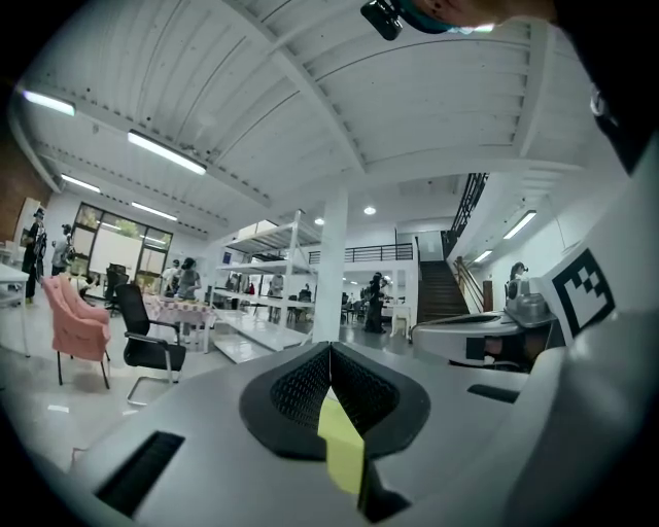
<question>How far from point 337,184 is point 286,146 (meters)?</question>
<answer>Measured in 3D, the distance from point 286,146 to point 337,184 is 0.9 meters.</answer>
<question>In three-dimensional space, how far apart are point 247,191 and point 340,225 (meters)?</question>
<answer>The actual distance between point 247,191 and point 340,225 is close to 1.9 meters.</answer>
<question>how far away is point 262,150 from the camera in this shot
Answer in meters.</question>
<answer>From the viewpoint of this photo, point 262,150 is 1.7 meters away.</answer>
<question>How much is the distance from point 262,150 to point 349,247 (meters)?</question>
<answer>Point 262,150 and point 349,247 are 7.2 meters apart.</answer>
